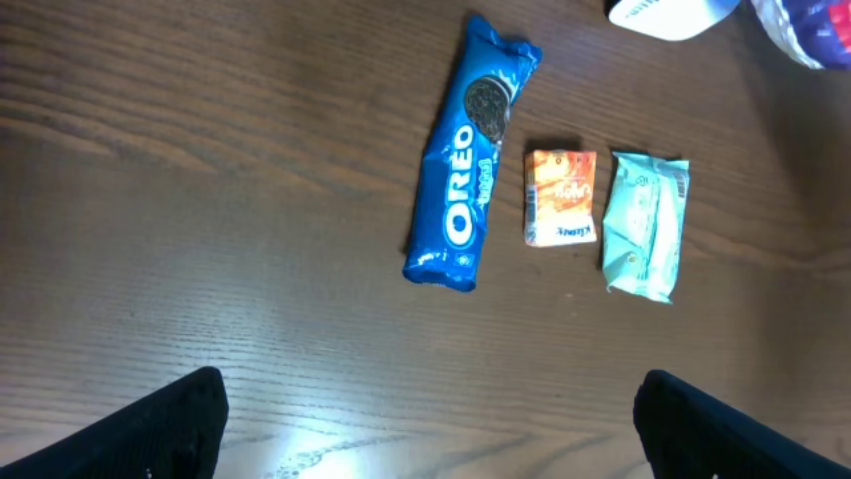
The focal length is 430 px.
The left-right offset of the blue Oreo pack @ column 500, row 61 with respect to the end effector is 5.1 centimeters to the right.
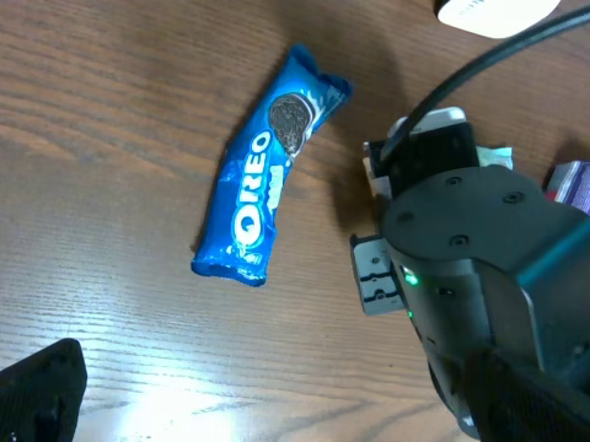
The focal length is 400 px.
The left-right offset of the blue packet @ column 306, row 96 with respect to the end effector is 2.6 centimeters to the right.
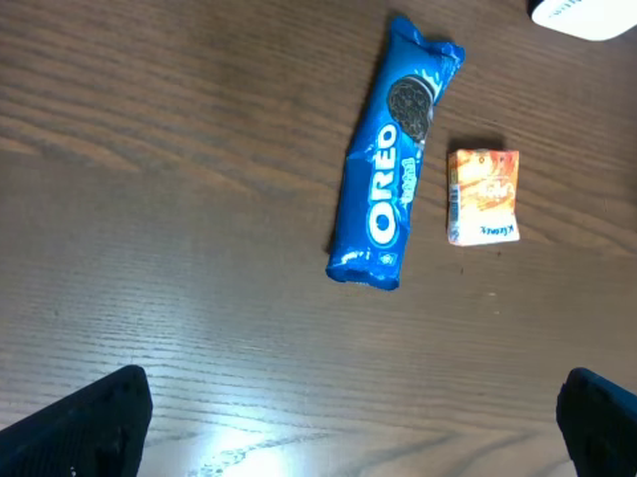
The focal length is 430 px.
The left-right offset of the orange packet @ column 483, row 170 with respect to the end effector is 10.1 centimeters to the right.
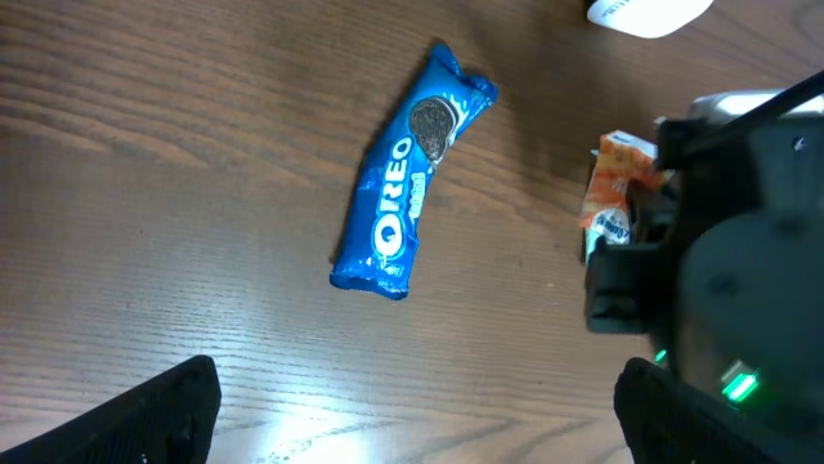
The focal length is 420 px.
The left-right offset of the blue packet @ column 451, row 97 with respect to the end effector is 2.6 centimeters to the right.
